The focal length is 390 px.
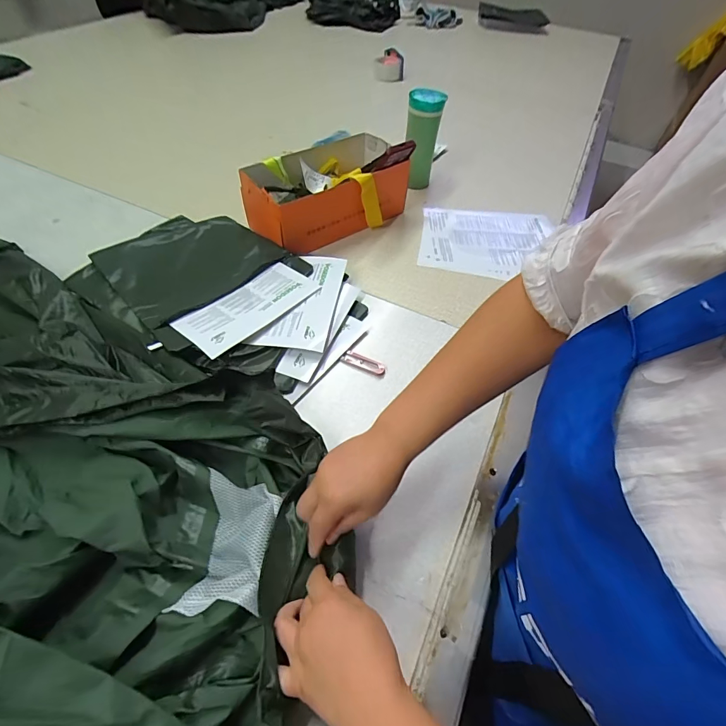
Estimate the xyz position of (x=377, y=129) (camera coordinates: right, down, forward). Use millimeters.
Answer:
(78, -1280, 2115)

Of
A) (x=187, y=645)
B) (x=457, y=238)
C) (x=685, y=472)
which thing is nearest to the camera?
(x=685, y=472)

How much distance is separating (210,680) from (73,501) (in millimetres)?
237

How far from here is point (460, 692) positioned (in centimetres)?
35.8

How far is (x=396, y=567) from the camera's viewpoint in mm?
422

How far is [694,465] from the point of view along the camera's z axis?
169 mm

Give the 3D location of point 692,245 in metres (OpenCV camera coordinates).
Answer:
(0.161, -0.058, 0.188)

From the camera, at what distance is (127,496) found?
0.406 m

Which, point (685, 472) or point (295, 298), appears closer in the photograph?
point (685, 472)

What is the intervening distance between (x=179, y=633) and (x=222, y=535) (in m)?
0.094

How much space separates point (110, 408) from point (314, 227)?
45.7 cm

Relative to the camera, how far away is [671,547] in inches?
6.34

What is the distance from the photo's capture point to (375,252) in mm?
778

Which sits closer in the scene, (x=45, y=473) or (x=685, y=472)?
(x=685, y=472)

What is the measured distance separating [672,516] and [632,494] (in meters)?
0.016

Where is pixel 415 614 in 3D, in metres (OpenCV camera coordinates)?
(0.054, 0.258, 0.396)

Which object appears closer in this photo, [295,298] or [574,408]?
[574,408]

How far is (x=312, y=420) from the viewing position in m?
0.513

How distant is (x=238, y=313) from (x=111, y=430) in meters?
0.238

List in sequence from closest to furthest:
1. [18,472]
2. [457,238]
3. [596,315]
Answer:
[596,315], [18,472], [457,238]

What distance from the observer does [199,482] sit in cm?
42.8

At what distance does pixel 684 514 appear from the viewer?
165mm

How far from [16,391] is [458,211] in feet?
2.879
